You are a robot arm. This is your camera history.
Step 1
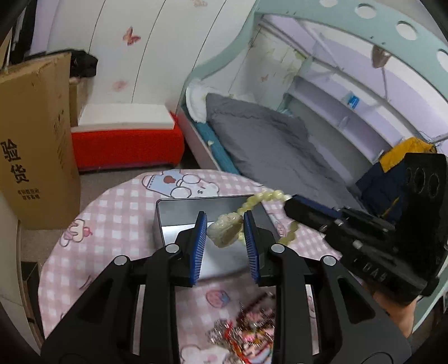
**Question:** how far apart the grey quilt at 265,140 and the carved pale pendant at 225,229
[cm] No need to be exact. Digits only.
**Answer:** 103

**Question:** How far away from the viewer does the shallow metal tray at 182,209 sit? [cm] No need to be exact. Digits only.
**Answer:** 18

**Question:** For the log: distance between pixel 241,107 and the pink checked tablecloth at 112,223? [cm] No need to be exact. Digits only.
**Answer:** 119

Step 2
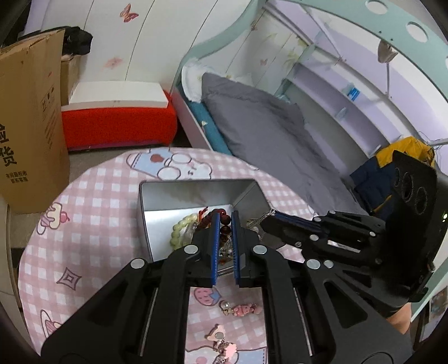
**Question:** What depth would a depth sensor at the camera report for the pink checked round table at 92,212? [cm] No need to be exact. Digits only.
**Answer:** 15

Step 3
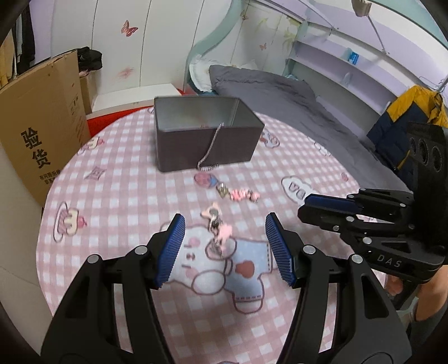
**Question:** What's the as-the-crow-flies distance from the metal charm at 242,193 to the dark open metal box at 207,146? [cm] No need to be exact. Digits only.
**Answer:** 8

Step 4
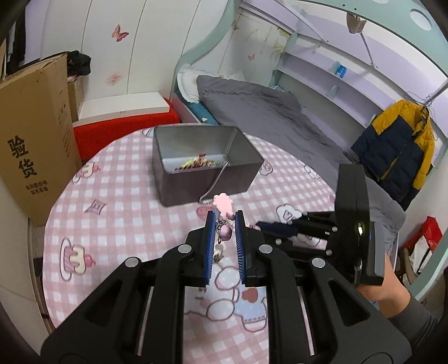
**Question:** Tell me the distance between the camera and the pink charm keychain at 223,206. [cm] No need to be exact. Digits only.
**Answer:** 13

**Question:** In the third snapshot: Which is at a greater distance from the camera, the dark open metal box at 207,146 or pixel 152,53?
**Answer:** pixel 152,53

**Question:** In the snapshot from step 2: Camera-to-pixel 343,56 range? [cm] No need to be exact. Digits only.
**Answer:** 110

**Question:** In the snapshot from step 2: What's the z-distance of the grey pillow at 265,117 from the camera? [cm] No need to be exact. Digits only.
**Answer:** 114

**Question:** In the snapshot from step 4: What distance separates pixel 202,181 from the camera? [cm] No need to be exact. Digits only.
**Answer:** 21

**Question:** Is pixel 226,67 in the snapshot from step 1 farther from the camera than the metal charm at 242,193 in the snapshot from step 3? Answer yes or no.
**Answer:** yes

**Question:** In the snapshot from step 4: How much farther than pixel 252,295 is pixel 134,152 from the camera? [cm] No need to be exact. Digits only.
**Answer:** 10

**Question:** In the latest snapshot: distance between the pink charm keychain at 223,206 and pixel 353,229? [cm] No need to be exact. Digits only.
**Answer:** 10

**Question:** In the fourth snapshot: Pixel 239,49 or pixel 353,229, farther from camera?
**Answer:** pixel 239,49

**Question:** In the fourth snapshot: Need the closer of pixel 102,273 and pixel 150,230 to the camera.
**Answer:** pixel 102,273

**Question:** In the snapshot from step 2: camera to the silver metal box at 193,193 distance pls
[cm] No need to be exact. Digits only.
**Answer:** 19

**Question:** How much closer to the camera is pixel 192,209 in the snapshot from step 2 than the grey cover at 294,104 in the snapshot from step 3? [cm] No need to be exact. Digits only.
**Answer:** 90

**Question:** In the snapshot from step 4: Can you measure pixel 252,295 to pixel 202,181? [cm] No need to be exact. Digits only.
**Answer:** 15

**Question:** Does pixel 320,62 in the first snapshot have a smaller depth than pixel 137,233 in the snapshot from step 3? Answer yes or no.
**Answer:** no

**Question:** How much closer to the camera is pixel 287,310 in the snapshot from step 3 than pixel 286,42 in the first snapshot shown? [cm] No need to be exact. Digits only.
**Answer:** 109

